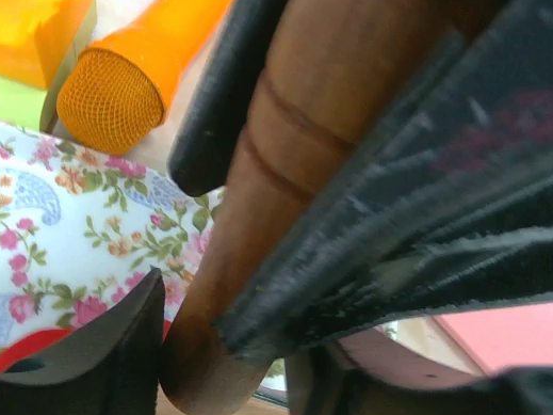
Operator: Distance between the surface at (136, 211) and the surface at (64, 14) please
Round it.
Robot: Around 9cm.
Operator: the surface at (179, 172) vs the surface at (136, 211), which is further away
Robot: I'd go with the surface at (136, 211).
Operator: what is distance of the surface at (95, 140) to the camera
Round it.
Robot: The camera is 21cm from the surface at (95, 140).
Operator: I'd like to know how much farther the surface at (131, 37) is than the surface at (216, 250) from where the camera is. Round it.
Robot: Roughly 12cm farther from the camera.
Operator: At what distance from the camera does the surface at (64, 14) appear? Round it.
Robot: It's about 20cm away.
